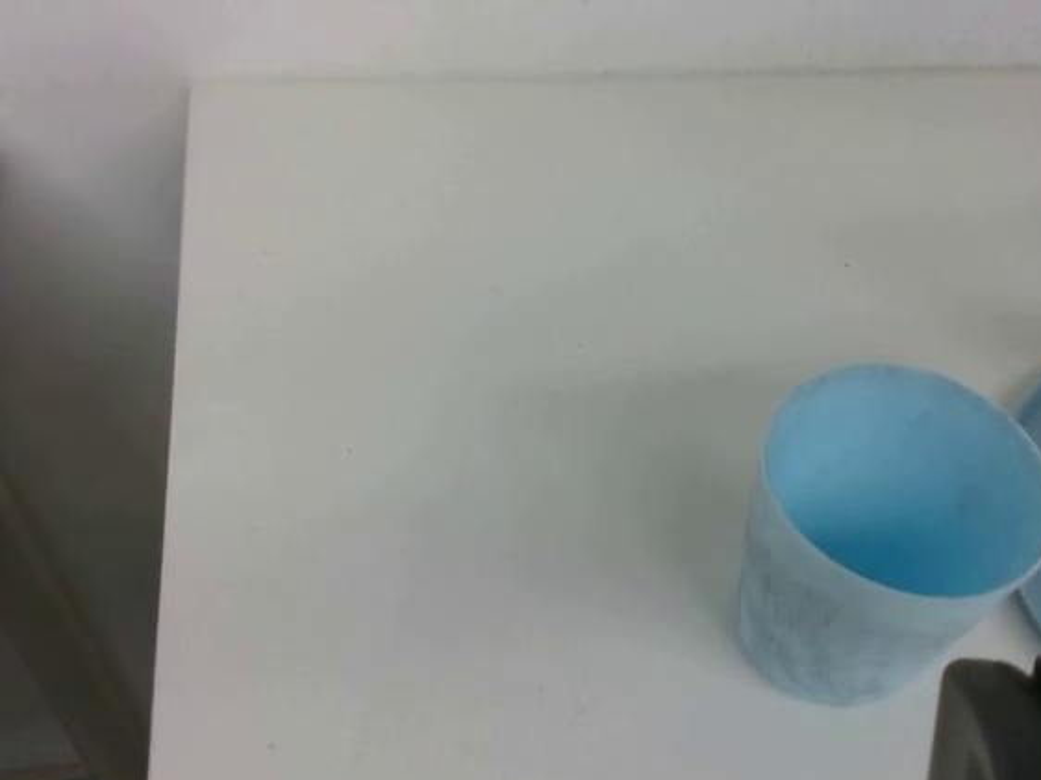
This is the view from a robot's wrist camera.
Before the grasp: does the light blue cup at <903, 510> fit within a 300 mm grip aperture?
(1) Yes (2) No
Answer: 1
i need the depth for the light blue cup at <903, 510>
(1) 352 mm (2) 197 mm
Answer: 1
